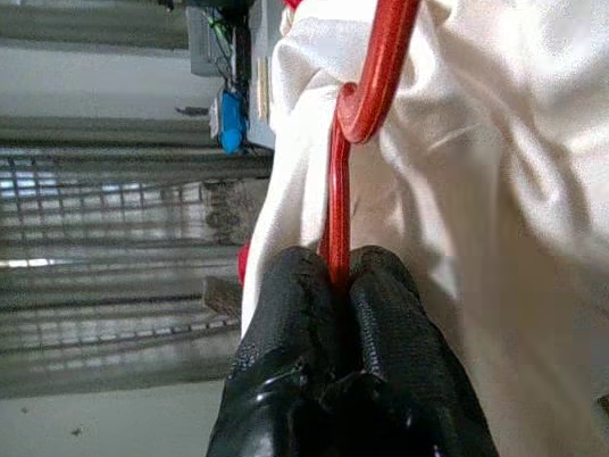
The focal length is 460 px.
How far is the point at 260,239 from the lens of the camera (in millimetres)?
104

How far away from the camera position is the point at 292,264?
83 millimetres

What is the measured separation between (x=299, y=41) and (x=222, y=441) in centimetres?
11.3

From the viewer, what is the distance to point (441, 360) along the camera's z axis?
0.214ft

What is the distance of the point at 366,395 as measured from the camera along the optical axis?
6.1 cm

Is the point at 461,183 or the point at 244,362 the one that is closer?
the point at 244,362

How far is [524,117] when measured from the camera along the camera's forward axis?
0.380ft

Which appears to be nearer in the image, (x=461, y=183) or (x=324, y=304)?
(x=324, y=304)

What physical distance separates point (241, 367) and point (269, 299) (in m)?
0.01

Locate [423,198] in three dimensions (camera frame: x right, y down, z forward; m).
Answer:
(0.027, -0.007, 0.107)

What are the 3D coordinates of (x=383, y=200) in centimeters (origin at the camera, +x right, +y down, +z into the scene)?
(1.8, -0.6, 10.8)

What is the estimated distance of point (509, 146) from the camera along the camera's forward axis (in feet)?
0.37

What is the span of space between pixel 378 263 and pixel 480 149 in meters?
0.05

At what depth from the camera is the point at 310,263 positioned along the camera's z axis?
84mm

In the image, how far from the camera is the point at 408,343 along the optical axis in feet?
0.22

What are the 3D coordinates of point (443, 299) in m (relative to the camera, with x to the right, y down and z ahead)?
(0.031, 0.016, 0.102)

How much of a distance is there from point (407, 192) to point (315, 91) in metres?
0.03

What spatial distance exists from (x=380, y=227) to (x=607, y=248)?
0.05 metres

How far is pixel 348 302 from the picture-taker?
8.0 centimetres

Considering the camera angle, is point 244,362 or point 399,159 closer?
point 244,362

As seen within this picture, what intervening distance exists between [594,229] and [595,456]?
5.6cm
